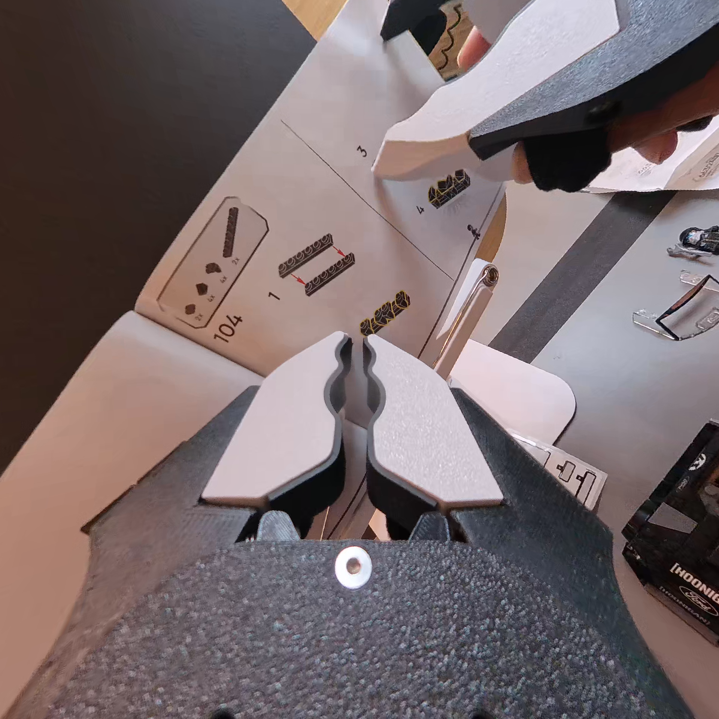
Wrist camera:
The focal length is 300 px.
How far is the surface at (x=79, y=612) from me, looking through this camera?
The camera is separated from the surface at (x=79, y=612) by 5 centimeters.
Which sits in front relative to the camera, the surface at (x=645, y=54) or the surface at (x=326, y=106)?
Of the surface at (x=645, y=54) and the surface at (x=326, y=106), the lower depth value goes to the surface at (x=645, y=54).
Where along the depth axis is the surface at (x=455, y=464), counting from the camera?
Measured from the camera, the surface at (x=455, y=464) is 7 centimeters away.
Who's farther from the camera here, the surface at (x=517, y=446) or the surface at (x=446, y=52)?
Comparing the surface at (x=446, y=52) and the surface at (x=517, y=446), the more distant object is the surface at (x=446, y=52).
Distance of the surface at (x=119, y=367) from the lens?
In this image, the depth of the surface at (x=119, y=367) is roughly 10 centimeters.
